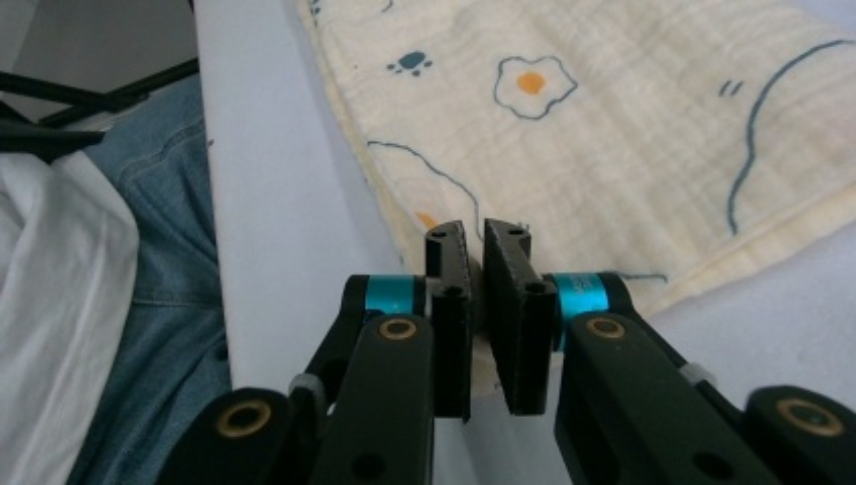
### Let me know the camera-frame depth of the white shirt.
The camera depth at the white shirt is 24.4 centimetres.

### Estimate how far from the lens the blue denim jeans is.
From the viewpoint of this photo, the blue denim jeans are 25.2 centimetres away.

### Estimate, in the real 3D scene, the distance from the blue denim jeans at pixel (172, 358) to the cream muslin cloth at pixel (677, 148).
The straight-line distance between the blue denim jeans at pixel (172, 358) and the cream muslin cloth at pixel (677, 148) is 27.0 centimetres.

